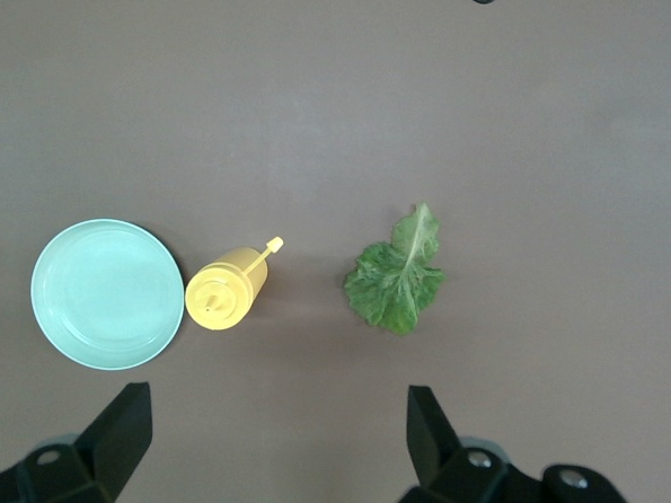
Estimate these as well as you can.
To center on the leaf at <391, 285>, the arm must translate right.
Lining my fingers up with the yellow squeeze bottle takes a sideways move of 7.2 cm left.
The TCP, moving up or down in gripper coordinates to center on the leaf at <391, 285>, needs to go 5.0 cm down.
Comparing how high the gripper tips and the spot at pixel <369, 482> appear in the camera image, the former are higher.
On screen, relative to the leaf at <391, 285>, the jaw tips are lower.
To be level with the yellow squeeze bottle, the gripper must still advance 24.4 cm.
